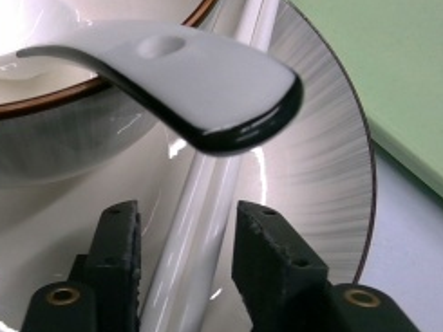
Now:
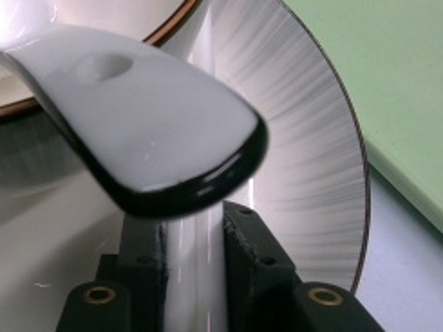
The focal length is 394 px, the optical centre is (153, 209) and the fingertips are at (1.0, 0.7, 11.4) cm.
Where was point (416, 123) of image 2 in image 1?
[412, 98]
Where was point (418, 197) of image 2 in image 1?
[418, 165]
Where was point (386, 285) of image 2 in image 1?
[393, 248]
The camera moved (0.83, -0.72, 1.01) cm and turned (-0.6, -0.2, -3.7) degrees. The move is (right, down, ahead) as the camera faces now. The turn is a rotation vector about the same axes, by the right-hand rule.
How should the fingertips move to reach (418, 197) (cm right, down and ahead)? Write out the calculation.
In image 1: (418, 165)
Lens distortion: small
With the camera's turn undone = (418, 165) rotated by (0.6, 0.2, 3.7) degrees = (423, 178)
Disparity in y = 178 - 197 = -19 px
Pixels from centre = 178 - 209 = -31 px
Depth = (focal length * move down - pixels from centre * move ahead) / disparity = (394 * (-0.72) - (-31) * 1.01) / (-19) = (-283.68 - (-31.31)) / (-19) = -252.37 / (-19) = 13.3 cm
Right of the camera = (x - centre x) * depth / focal length = (418 - 153) * 13.3 / 394 = 8.9 cm
Down from the camera = (y - centre y) * depth / focal length = (197 - 209) * 13.3 / 394 = -0.4 cm
From the fingertips = (right, down, depth) - fingertips = (8.9, -0.4, 13.3) - (1.0, 0.7, 11.4) = (7.9, -1.1, 1.9) cm
Would closing now pinch that exact spot? no
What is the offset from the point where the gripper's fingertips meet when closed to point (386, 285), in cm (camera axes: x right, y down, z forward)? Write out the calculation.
In image 1: (393, 248)
Lens distortion: small
With the camera's turn undone = (393, 248) rotated by (0.6, 0.2, 3.7) degrees = (392, 259)
Disparity in y = 259 - 285 = -26 px
Pixels from centre = 259 - 209 = 50 px
Depth = (focal length * move down - pixels from centre * move ahead) / disparity = (394 * (-0.72) - 50 * 1.01) / (-26) = (-283.68 - 50.5) / (-26) = -334.18 / (-26) = 12.9 cm
Right of the camera = (x - centre x) * depth / focal length = (386 - 153) * 12.9 / 394 = 7.6 cm
Down from the camera = (y - centre y) * depth / focal length = (285 - 209) * 12.9 / 394 = 2.5 cm
From the fingertips = (right, down, depth) - fingertips = (7.6, 2.5, 12.9) - (1.0, 0.7, 11.4) = (6.6, 1.8, 1.5) cm
Would closing now pinch that exact spot? no
